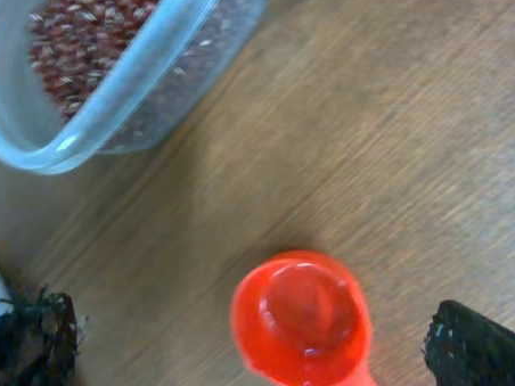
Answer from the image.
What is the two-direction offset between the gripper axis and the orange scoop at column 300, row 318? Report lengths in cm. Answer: 2.0 centimeters right / 6.5 centimeters down
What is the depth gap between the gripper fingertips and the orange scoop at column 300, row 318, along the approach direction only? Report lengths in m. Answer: Around 0.065 meters
